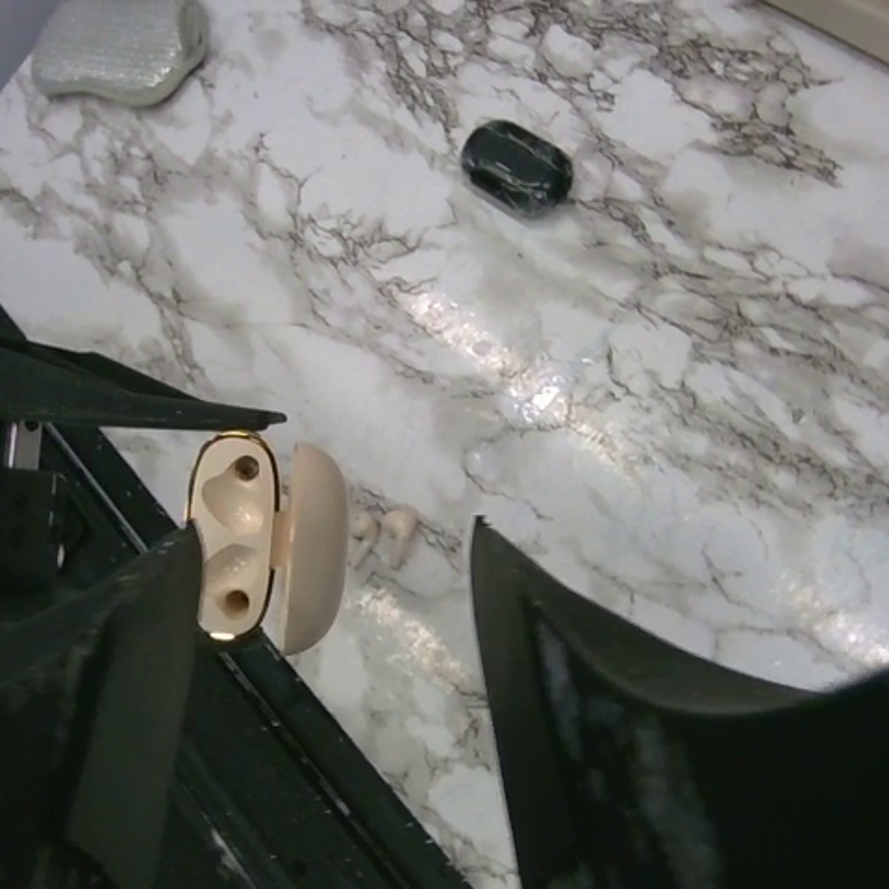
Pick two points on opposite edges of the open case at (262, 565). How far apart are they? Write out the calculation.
Physical size ≈ 4.4 cm
Endpoints: (256, 628), (275, 455)
Size in the image = sqrt((275 - 256)^2 + (628 - 455)^2) = 174 px
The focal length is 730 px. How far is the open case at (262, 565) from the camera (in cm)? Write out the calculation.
Depth = focal length * physical size / size in the image = 730 * 4.4 / 174 = 18.5 cm
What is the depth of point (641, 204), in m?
0.387
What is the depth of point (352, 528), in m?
0.405
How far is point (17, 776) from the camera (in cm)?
6.9
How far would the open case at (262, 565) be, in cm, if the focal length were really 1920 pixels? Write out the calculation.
Depth = focal length * physical size / size in the image = 1920 * 4.4 / 174 = 48.6 cm
